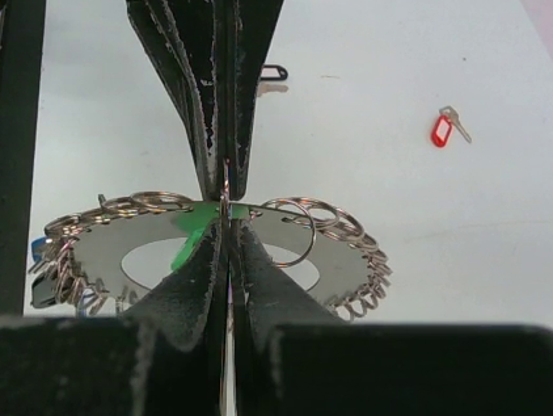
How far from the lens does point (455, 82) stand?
2.192ft

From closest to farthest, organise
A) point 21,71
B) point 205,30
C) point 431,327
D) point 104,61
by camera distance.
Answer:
point 431,327, point 205,30, point 21,71, point 104,61

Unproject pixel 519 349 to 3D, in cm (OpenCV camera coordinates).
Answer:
(1.6, 0.9, 3.5)

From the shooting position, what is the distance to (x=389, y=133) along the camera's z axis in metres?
0.584

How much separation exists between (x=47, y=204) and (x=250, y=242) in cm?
33.7

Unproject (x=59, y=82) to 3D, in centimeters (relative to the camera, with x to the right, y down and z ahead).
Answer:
(-20.5, -11.8, 46.0)

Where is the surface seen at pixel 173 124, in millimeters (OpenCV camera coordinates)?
(-100, -81, 485)

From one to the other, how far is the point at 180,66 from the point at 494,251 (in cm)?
49.4

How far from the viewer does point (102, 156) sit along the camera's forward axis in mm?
443

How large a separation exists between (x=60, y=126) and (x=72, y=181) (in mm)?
57

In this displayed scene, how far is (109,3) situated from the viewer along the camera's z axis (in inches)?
20.58

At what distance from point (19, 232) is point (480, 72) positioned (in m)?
0.599

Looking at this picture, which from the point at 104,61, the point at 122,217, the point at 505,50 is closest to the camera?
the point at 122,217

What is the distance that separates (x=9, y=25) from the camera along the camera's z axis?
0.473 meters

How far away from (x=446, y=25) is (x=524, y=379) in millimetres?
765

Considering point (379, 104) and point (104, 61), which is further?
point (379, 104)

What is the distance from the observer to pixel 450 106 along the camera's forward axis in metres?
0.642

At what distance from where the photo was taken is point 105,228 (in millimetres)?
203

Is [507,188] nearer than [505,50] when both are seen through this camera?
Yes

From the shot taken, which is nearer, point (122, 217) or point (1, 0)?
point (122, 217)

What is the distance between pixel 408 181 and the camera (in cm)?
56.2

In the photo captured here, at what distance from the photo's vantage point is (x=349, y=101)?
1.916 feet

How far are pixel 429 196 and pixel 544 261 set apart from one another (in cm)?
14.6
